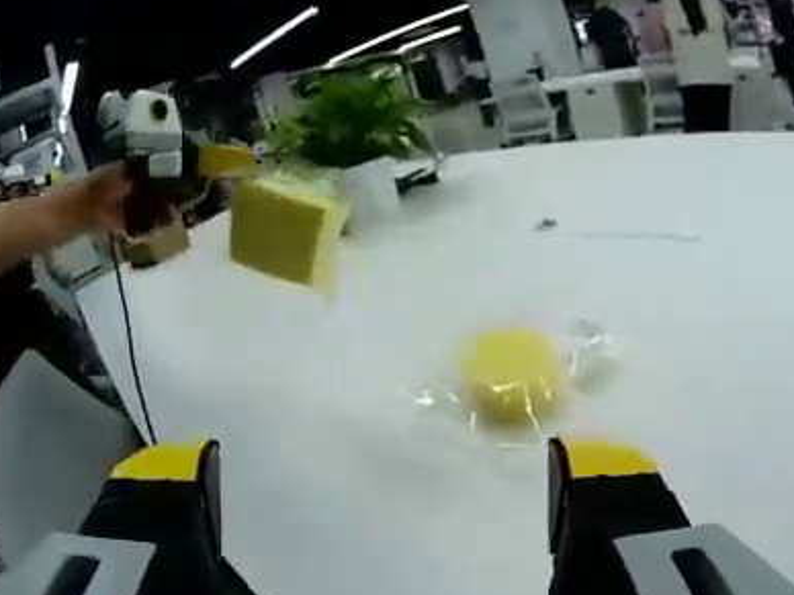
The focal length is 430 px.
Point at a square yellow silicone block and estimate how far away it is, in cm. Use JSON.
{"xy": [287, 227], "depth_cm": 32.7}
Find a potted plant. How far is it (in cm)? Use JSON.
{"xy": [348, 119], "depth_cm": 85.8}
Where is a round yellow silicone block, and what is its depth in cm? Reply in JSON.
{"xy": [514, 375], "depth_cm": 30.5}
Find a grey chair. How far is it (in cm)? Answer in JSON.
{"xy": [52, 448], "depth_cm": 30.7}
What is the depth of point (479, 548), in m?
0.213
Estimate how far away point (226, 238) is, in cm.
137.0
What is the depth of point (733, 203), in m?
0.473
